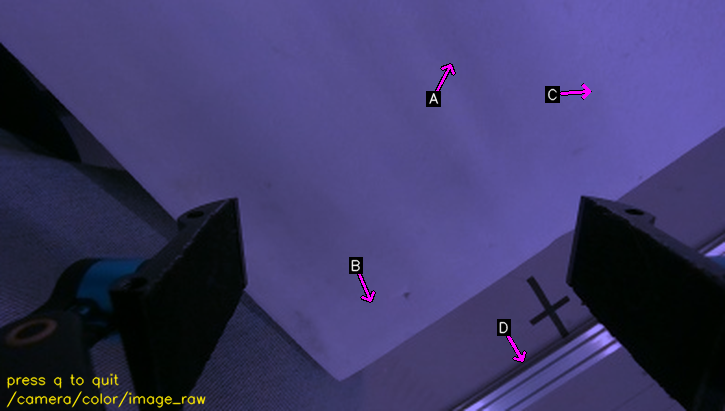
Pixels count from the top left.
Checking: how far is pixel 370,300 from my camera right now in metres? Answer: Approx. 0.152 meters
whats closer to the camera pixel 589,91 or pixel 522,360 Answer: Pixel 589,91
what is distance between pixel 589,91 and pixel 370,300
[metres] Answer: Approx. 0.108 meters
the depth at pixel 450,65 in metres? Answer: Approx. 0.131 meters
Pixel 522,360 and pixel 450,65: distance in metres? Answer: Approx. 0.533 meters
